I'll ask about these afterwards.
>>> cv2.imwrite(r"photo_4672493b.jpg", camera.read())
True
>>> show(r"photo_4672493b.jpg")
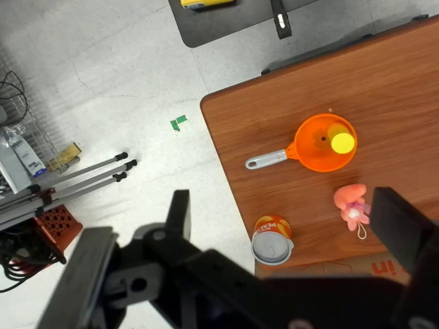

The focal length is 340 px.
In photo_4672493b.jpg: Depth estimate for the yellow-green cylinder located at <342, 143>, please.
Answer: 45.0 cm.
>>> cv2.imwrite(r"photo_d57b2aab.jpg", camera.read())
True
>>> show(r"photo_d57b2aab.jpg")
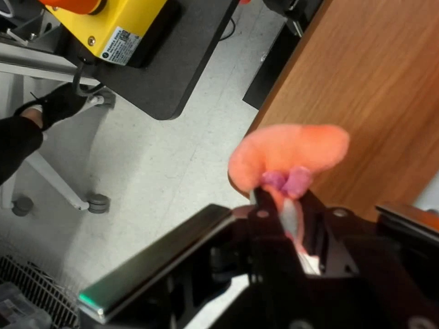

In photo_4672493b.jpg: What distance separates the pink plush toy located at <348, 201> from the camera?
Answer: 53.5 cm.
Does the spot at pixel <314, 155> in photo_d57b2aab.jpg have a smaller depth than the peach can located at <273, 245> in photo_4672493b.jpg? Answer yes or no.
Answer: Yes.
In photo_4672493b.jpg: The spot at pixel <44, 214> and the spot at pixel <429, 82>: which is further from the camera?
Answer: The spot at pixel <44, 214>.
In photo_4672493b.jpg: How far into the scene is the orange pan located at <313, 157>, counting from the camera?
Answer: 53.5 cm.
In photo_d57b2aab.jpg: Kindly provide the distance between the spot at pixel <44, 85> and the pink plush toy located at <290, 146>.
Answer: 113.1 cm.
